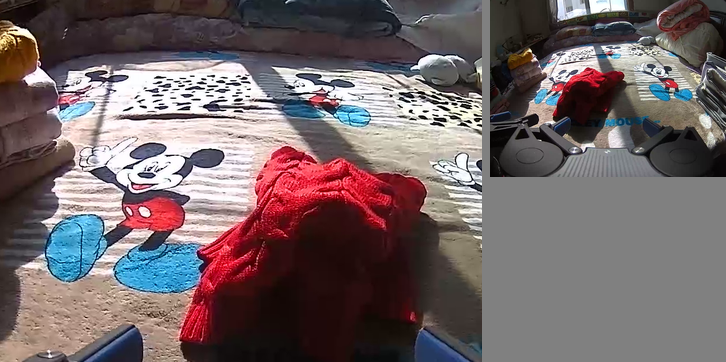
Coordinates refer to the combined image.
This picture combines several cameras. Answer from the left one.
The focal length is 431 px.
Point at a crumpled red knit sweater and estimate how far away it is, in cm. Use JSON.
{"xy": [312, 251], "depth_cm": 38.4}
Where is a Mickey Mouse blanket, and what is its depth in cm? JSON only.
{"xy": [480, 274], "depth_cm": 47.3}
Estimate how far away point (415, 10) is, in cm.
151.2
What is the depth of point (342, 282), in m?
0.389
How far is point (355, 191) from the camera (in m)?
0.424
